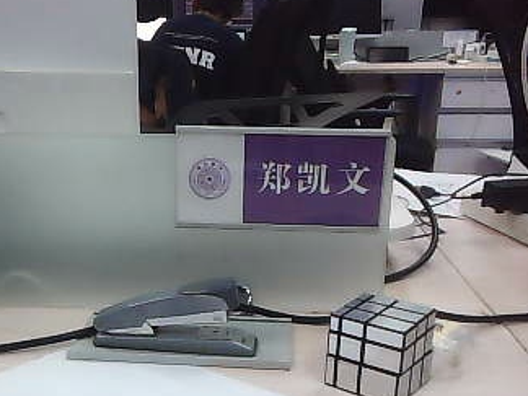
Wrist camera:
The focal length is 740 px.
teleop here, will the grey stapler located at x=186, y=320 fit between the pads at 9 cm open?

Yes

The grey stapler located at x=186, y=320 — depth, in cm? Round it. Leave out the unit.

60

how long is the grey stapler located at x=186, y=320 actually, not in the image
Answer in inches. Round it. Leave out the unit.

4

